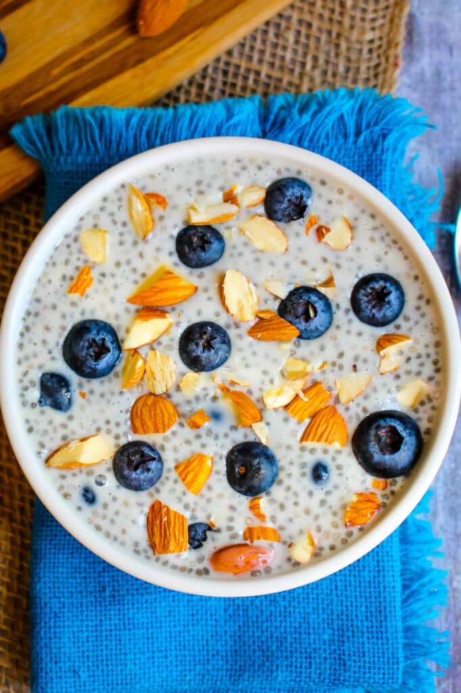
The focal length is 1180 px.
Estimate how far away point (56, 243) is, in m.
0.34
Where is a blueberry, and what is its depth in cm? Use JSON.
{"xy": [386, 443], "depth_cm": 32.9}
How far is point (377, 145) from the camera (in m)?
0.36
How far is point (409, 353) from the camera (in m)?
0.33
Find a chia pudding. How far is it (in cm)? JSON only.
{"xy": [252, 365], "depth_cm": 33.4}
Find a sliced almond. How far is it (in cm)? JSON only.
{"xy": [163, 289], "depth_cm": 33.2}
